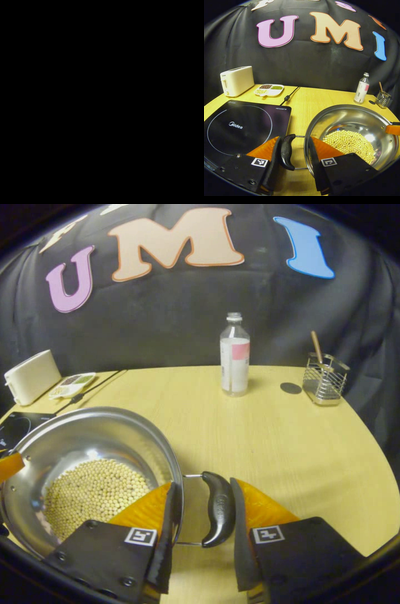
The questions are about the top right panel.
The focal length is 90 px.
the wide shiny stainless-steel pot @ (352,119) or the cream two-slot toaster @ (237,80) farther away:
The cream two-slot toaster
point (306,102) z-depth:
15.7 inches
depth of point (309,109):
13.7 inches
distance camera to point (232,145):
4.3 inches
